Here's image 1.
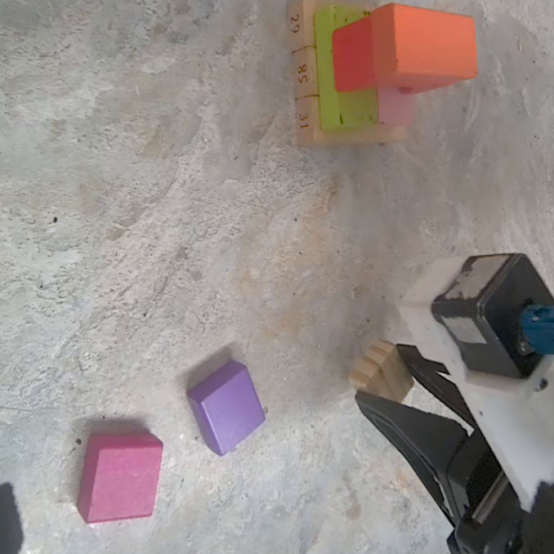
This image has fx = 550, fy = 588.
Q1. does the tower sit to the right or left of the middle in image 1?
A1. right

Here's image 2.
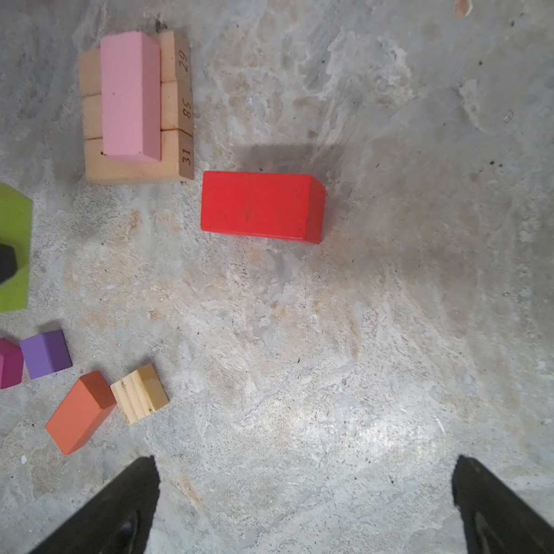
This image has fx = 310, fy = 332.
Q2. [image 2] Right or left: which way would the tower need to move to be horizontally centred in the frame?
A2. right

